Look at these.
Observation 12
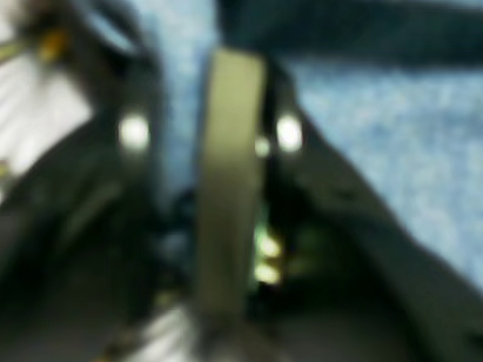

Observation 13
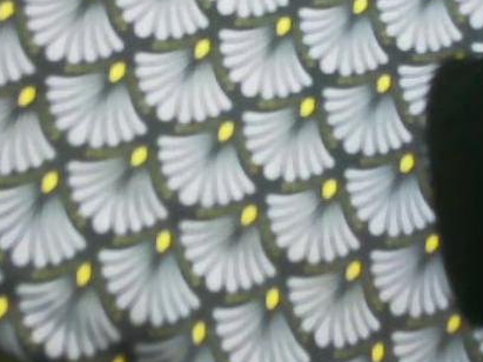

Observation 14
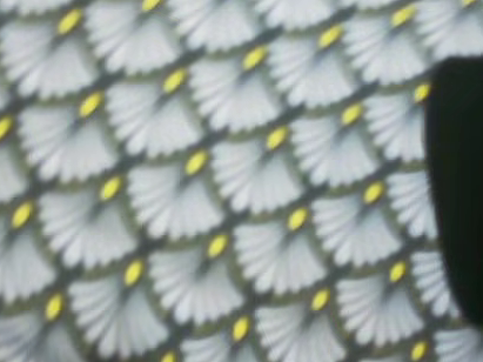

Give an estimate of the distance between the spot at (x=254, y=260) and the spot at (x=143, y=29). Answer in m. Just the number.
0.084
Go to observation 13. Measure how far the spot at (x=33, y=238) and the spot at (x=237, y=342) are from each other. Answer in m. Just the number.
0.071
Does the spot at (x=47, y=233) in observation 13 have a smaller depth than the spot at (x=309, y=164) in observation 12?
no
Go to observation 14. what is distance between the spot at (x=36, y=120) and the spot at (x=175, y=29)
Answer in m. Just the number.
0.055
